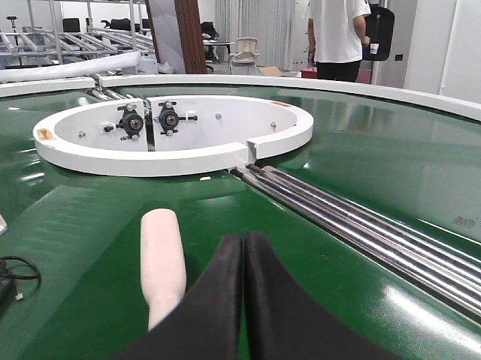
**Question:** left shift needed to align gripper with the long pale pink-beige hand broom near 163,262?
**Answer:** yes

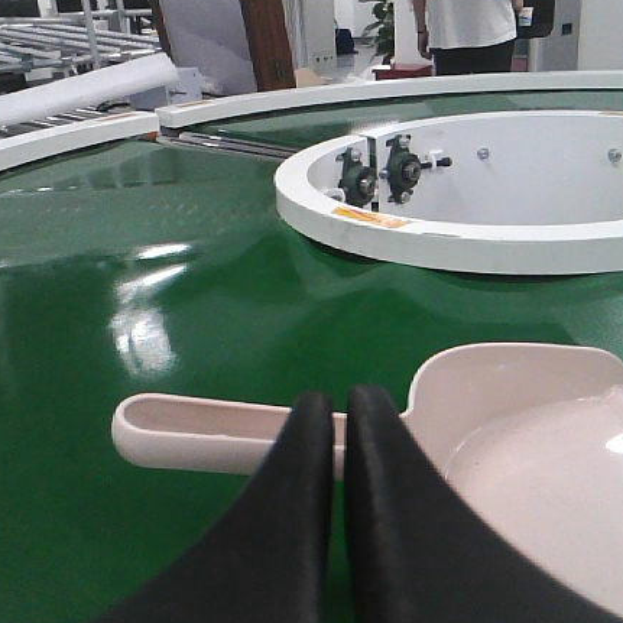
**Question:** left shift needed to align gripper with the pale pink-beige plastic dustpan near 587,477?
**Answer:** no

